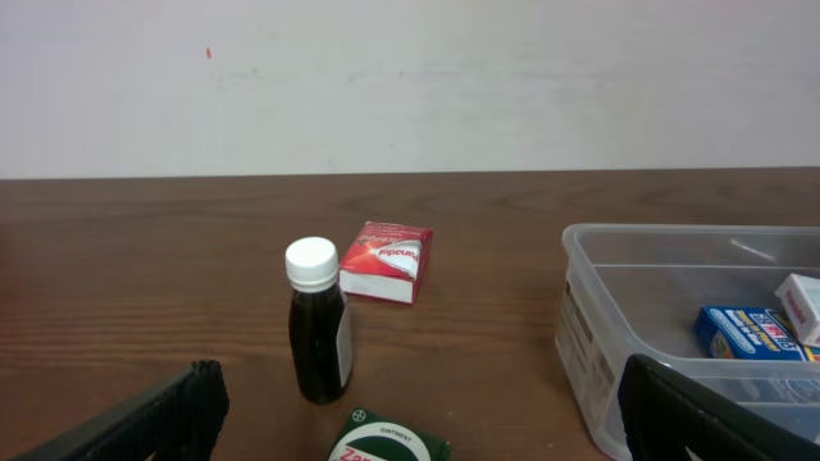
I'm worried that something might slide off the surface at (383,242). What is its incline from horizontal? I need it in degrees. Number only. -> 3
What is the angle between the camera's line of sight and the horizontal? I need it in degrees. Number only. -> 31
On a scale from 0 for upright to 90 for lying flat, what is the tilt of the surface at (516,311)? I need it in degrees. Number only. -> 90
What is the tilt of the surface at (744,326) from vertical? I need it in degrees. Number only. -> 87
